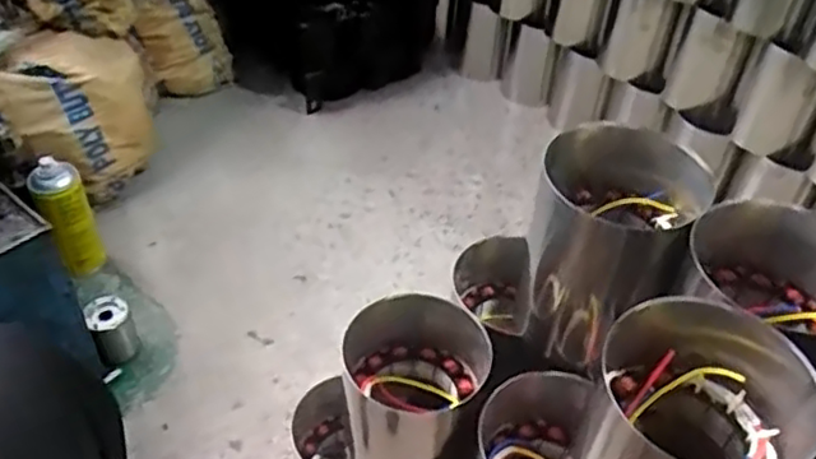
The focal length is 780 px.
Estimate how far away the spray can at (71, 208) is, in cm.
104.4
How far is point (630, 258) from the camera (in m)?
0.576
